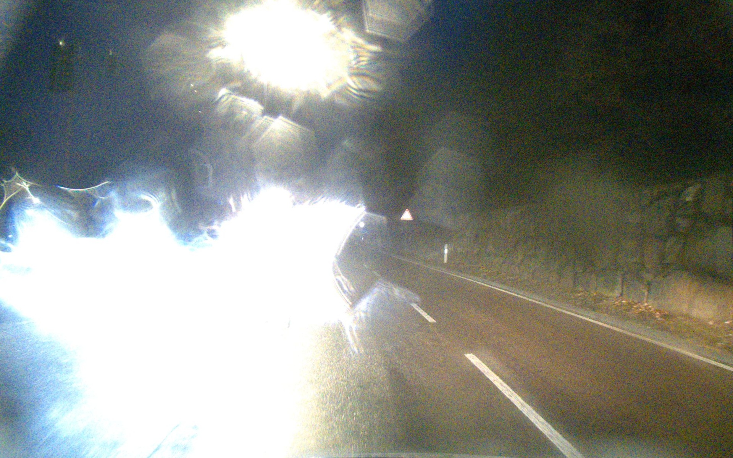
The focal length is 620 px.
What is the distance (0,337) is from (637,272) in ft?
38.5

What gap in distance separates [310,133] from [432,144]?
2945cm

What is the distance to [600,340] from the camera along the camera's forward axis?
30.8 feet

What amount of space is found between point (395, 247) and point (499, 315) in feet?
104

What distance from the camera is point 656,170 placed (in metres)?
20.2

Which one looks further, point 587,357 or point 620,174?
point 620,174

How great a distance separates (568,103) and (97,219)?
64.8 metres

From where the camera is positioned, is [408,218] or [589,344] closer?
[589,344]

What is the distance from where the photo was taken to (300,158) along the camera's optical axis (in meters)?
25.2

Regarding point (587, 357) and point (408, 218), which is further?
point (408, 218)

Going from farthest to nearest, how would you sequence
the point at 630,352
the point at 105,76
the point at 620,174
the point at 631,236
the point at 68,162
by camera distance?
the point at 68,162, the point at 620,174, the point at 105,76, the point at 631,236, the point at 630,352

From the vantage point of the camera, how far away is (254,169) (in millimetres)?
24965

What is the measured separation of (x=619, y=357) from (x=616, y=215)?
709cm

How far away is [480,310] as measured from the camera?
12.8 meters

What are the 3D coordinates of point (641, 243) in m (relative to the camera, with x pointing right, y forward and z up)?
(5.70, 13.04, -0.37)

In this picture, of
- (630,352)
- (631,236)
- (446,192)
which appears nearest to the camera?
(630,352)

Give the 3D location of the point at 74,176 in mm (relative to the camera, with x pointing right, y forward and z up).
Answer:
(-18021, 37299, 2804)

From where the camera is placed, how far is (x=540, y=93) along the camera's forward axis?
3043 cm

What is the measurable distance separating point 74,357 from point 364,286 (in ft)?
37.6

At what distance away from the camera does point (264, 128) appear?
24.9 meters

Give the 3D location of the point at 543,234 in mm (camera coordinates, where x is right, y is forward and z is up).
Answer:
(5245, 18953, -266)

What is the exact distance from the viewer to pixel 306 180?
2543 centimetres

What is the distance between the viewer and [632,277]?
13.2m
